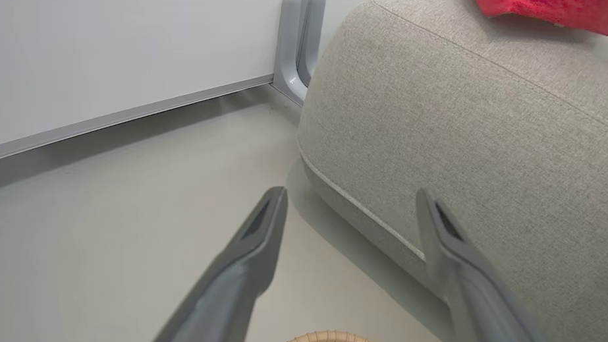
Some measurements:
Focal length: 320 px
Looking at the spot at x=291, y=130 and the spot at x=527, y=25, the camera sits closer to the spot at x=527, y=25.
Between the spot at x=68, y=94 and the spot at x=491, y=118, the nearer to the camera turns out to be the spot at x=491, y=118.
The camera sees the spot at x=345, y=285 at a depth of 0.439 m.
